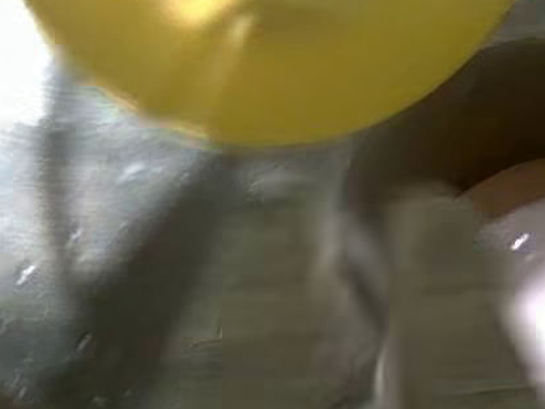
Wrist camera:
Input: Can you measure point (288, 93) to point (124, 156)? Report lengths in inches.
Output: I'd say 2.4 in.
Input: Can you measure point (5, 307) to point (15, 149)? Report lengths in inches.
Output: I'd say 2.0 in.
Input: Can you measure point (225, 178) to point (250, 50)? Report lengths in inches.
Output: I'd say 2.1 in.
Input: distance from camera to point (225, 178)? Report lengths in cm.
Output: Close to 24.2 cm.
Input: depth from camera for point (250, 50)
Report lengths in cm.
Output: 19.9 cm.
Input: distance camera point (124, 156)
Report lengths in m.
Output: 0.238 m, roughly.
